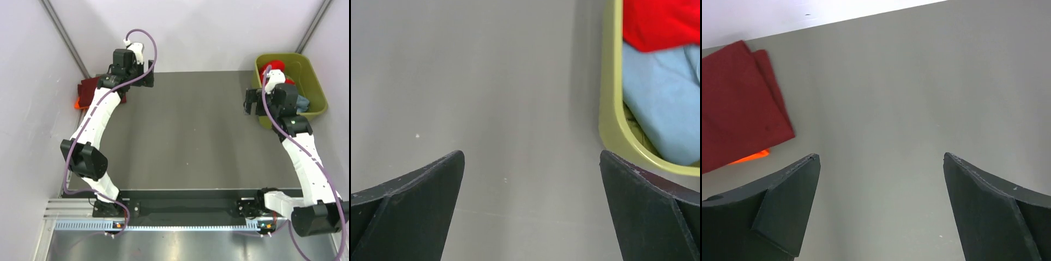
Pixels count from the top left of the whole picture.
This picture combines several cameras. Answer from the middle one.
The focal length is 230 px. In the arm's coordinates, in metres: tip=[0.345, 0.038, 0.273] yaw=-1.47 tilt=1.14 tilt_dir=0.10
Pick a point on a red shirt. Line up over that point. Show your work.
Red shirt: pixel (665, 11)
Going straight down, the gripper lands at: (535, 174)
Offset right in the image ~ 0.200 m
Offset up in the image ~ 0.235 m
Image right, in the arm's axes = (cos(yaw), sin(yaw)) = (cos(-1.47), sin(-1.47)) = (0.101, -0.995)
Image up, in the arm's axes = (-sin(yaw), cos(yaw)) = (0.995, 0.101)
Move = offset right * image right + offset up * image up = 0.200 * (0.101, -0.995) + 0.235 * (0.995, 0.101) = (0.254, -0.175) m
New position = tip + move = (0.345, 0.038) + (0.254, -0.175) = (0.599, -0.137) m
Distance to move = sqrt(0.254**2 + (-0.175)**2) = 0.308 m
Already lined up (within 0.02 m)? 0.308 >= 0.02, so no
